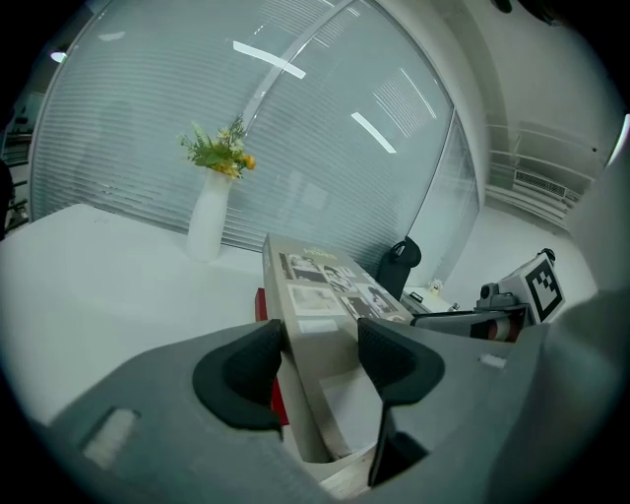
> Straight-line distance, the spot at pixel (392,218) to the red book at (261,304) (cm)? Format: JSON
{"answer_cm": 85}
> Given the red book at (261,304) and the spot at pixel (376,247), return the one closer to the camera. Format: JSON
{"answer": "red book at (261,304)"}
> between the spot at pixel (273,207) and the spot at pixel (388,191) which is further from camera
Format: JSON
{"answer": "spot at pixel (388,191)"}
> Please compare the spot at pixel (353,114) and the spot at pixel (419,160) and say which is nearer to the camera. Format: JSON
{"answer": "spot at pixel (353,114)"}
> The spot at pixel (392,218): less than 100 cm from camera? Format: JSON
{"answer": true}
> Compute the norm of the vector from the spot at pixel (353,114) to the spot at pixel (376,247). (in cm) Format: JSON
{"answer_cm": 71}
